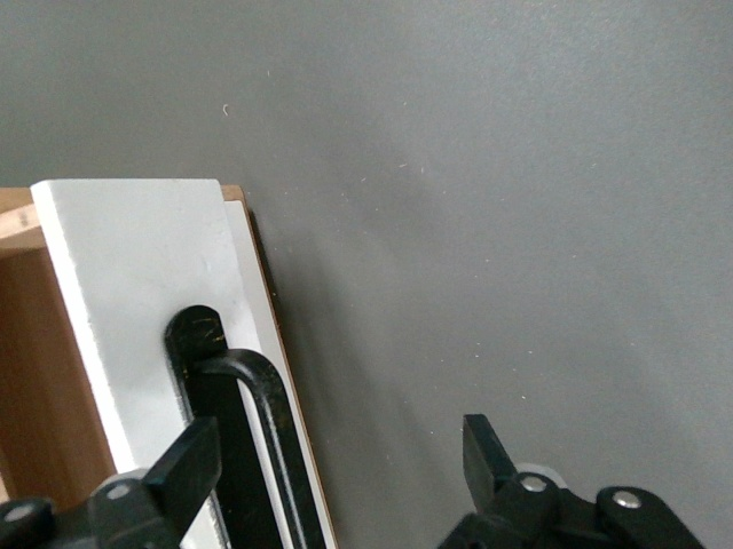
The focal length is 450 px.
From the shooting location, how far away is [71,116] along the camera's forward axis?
39.8 cm

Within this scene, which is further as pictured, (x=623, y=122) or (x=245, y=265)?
(x=245, y=265)

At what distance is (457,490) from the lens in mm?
325

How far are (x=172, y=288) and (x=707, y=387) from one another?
0.289 metres

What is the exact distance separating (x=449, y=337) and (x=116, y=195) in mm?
218

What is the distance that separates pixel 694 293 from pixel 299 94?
10.90 inches

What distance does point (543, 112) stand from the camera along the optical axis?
0.256m

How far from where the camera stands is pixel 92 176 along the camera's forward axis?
1.324ft

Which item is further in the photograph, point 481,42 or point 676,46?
point 481,42

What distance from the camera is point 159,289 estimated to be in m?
0.174

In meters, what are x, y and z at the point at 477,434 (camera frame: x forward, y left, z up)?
(0.134, -0.032, -0.047)

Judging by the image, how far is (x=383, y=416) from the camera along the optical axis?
1.104ft

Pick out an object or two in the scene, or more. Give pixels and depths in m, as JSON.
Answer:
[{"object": "handle", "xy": [280, 429], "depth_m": 0.168}]

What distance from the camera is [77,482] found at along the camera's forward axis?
0.243m

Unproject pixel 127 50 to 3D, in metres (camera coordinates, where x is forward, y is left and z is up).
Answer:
(0.360, 0.198, 0.187)

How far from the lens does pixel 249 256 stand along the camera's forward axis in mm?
330

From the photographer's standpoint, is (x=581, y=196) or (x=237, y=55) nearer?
(x=581, y=196)

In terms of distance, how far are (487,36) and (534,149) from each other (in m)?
0.072
